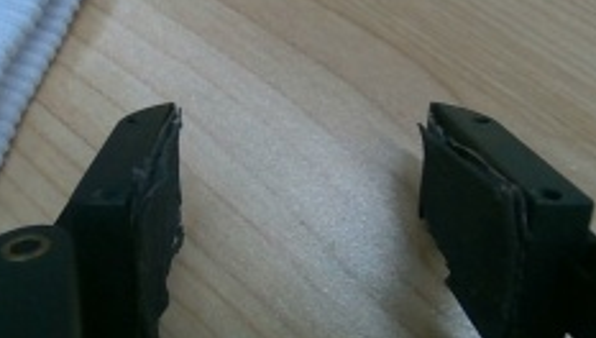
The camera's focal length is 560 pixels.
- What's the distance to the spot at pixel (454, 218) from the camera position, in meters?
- Its depth is about 0.086 meters.
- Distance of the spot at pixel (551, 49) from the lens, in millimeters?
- I'd estimate 128 millimeters.
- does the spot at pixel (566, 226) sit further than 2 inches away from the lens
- yes
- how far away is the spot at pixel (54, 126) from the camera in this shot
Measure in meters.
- Approximately 0.120 meters.
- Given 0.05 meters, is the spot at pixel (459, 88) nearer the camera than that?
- no
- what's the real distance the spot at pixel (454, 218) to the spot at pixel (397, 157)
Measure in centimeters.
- My estimate is 3.5 centimeters.
